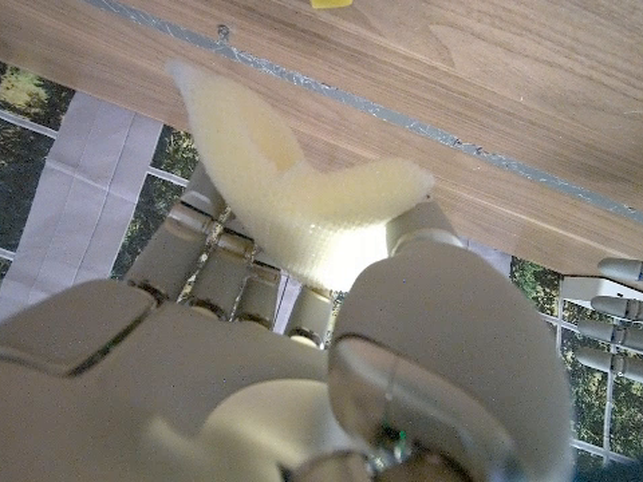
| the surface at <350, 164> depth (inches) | 17 |
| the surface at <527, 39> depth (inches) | 8 |
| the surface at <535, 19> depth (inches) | 7 |
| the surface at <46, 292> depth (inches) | 17 |
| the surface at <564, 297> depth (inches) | 25 |
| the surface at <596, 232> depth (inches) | 16 |
